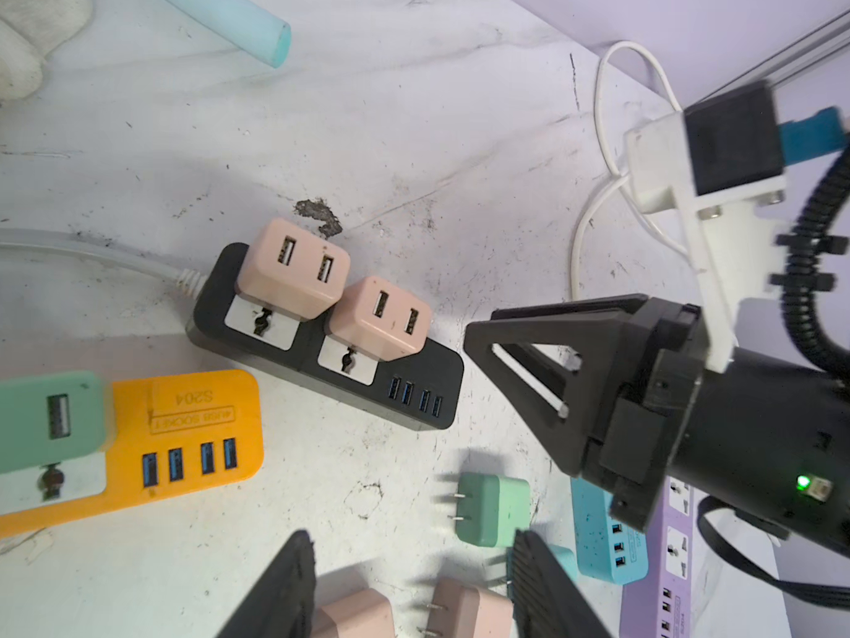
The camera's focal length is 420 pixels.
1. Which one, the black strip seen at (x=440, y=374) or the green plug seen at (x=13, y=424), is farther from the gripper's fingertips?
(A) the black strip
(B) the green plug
(A) the black strip
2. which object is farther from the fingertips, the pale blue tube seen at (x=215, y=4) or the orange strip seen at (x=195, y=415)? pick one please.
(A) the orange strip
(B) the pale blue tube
(B) the pale blue tube
